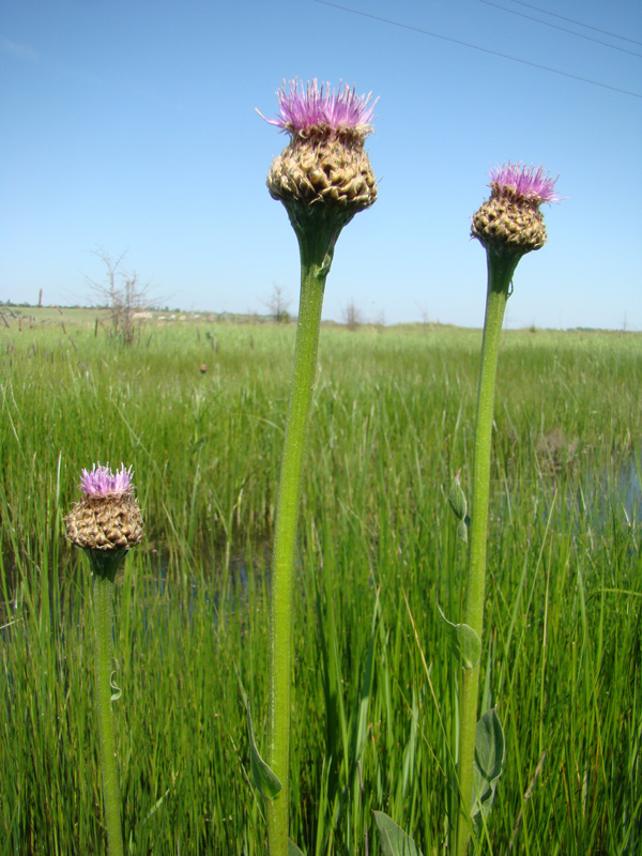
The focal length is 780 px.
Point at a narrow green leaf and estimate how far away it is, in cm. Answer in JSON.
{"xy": [487, 765], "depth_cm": 37.5}
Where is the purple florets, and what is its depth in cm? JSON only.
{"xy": [322, 108], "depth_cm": 29.1}
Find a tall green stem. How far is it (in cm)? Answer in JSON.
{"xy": [288, 522], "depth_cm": 27.7}
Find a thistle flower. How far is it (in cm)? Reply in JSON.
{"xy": [323, 151], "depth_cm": 28.6}
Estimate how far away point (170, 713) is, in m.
0.511
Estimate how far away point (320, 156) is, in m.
0.286
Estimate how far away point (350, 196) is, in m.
0.284
